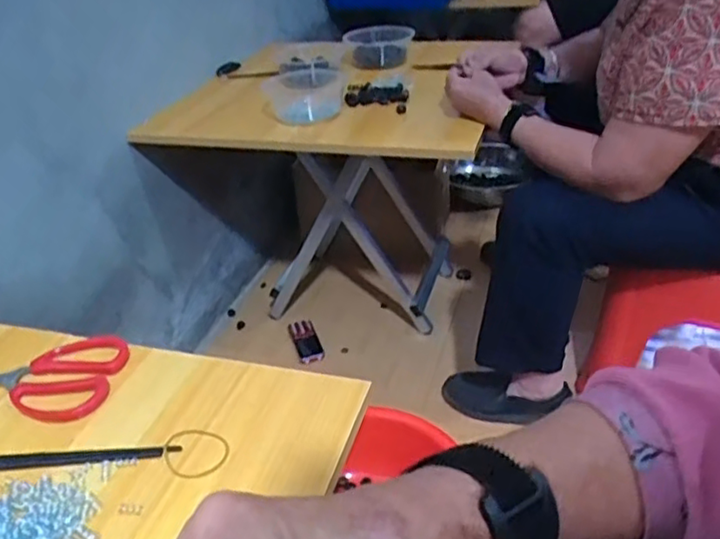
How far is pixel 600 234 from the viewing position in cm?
93.6

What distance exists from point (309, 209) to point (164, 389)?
1178 millimetres

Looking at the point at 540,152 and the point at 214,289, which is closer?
the point at 540,152

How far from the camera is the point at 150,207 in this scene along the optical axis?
1.188 meters

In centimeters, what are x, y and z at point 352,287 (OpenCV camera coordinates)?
(-1.8, 4.4, 155.5)

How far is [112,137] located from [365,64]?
1.742 feet

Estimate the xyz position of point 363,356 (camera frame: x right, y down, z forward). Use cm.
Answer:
(0.8, 18.5, 136.3)

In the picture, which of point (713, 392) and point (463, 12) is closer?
point (713, 392)

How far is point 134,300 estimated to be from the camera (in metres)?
1.179

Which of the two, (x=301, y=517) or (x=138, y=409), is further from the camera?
(x=138, y=409)

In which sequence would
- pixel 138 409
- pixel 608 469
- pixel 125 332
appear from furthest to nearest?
1. pixel 125 332
2. pixel 138 409
3. pixel 608 469

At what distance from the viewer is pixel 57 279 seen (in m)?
0.999

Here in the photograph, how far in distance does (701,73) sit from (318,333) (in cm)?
90.8

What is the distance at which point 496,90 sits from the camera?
1006 mm

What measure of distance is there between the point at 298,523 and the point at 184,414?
332 millimetres

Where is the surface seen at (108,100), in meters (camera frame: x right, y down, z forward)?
(-0.423, -0.285, 1.070)

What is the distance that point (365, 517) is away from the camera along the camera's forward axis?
211 millimetres

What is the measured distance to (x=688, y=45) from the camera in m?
0.722

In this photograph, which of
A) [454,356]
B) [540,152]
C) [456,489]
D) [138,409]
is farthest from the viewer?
[454,356]

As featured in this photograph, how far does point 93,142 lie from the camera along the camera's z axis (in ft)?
3.381

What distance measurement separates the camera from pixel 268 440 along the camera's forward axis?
47.7 centimetres

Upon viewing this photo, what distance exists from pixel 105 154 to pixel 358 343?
0.636 m

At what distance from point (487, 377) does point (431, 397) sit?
0.586ft
